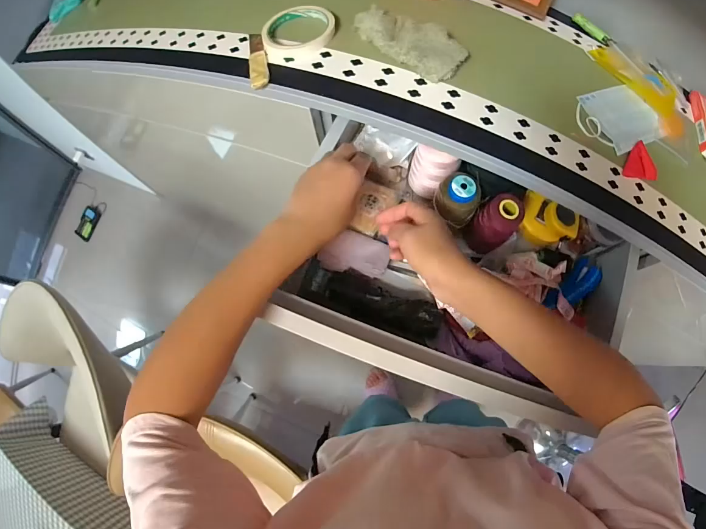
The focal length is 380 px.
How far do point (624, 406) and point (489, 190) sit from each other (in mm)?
276

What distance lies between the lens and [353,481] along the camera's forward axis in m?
0.300

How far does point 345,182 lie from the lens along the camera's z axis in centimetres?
34.8

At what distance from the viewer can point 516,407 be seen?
0.315m

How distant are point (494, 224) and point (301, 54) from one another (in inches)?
12.24

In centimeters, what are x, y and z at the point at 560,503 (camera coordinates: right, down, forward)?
(15.5, 18.6, 21.4)

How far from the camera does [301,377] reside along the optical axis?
4.705 feet

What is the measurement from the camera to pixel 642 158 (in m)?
0.337

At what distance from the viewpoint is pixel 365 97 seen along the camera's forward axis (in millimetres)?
386

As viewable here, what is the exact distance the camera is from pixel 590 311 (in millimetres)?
421

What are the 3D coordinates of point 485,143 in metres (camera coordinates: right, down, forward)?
(0.137, -0.133, 0.370)

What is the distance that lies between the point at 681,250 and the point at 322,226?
1.394 ft

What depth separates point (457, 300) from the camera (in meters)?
0.324

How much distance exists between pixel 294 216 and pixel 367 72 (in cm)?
20.1

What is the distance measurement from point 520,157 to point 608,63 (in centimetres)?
24.2

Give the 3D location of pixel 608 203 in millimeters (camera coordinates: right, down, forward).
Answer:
(285, -77, 348)

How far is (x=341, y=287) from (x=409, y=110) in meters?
0.224

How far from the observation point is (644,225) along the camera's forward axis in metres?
0.338
